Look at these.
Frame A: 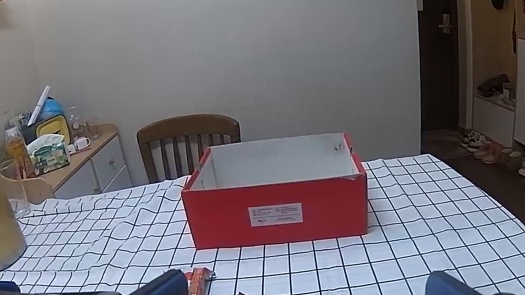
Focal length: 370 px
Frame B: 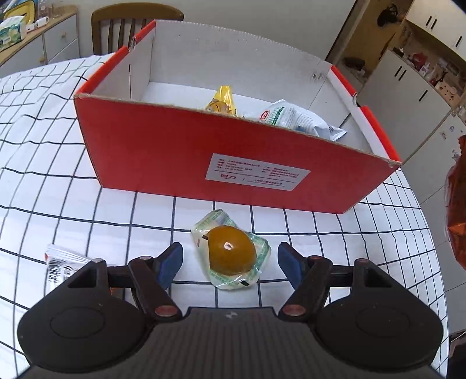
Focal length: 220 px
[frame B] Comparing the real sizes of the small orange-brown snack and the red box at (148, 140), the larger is the red box.
